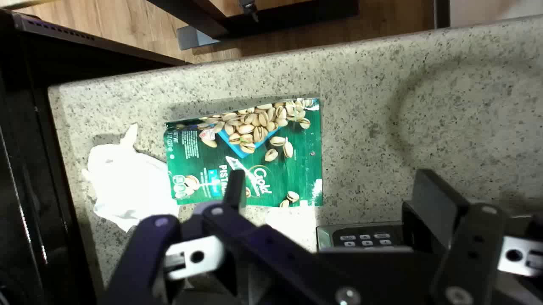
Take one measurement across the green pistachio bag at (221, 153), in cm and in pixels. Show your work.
Physical size ≈ 19.5 cm
Opposite edges: (166, 155), (320, 151)
Size in pixels = √((320 − 166)² + (155 − 151)²) = 154 px
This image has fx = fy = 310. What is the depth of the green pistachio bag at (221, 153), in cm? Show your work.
Depth = focal length × physical size / size in pixels = 310 × 19.5 / 154 = 39.3 cm
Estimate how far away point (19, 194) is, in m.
0.389
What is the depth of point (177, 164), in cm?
37.8
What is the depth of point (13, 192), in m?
0.387
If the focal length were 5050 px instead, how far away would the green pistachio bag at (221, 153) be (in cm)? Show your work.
Depth = focal length × physical size / size in pixels = 5050 × 19.5 / 154 = 639.4 cm
